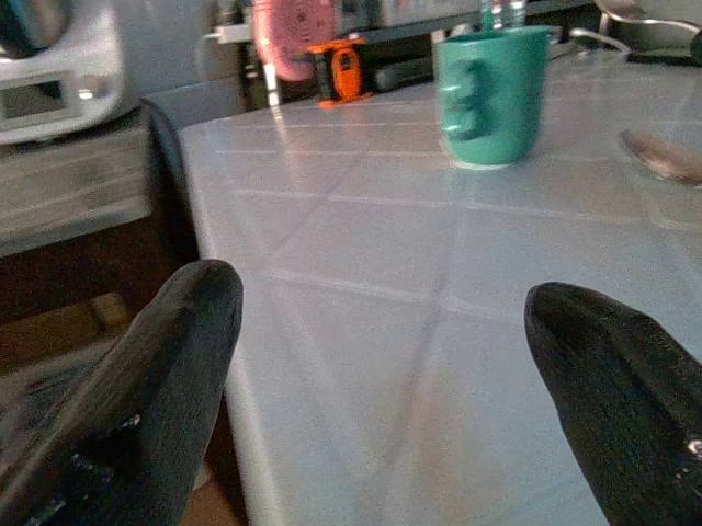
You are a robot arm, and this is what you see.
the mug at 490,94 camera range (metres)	0.30
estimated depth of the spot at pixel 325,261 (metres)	0.26
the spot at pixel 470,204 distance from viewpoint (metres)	0.29
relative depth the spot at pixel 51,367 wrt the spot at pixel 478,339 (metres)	0.71
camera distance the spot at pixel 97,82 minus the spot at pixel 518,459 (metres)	0.55
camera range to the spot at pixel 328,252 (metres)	0.26
